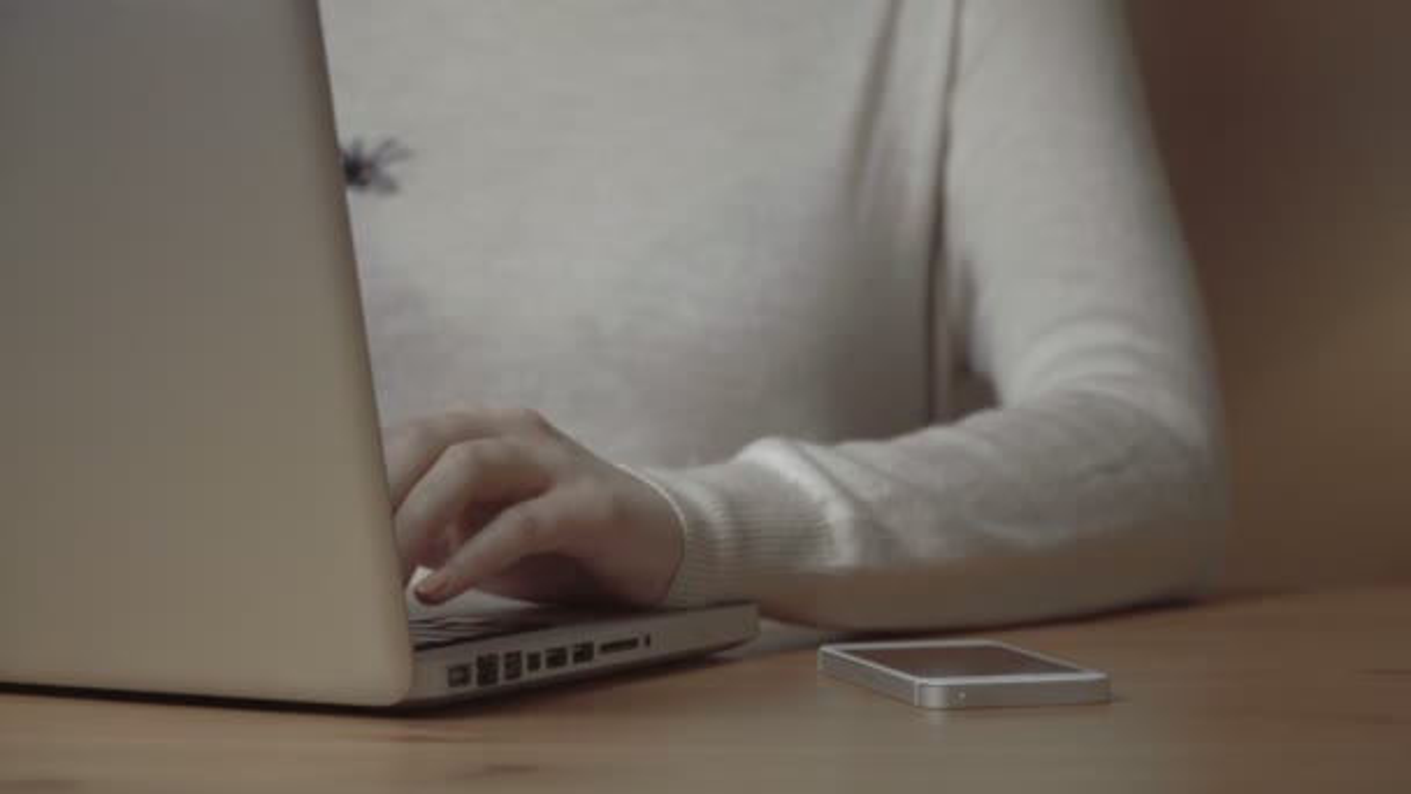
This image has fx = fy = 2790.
depth from camera for the laptop keyboard at pixel (467, 630)
Give it in centimeters. Roughly is fine. Leave out the unit. 109
What distance is there between the white smartphone at pixel (964, 674) and the phone screen at pixel (959, 660), in centimeters? Roughly is fine. Leave out the unit. 5
What's the range from the camera to the white smartphone at pixel (964, 674), in centimeters? Roughly is fine. Leave out the unit. 105
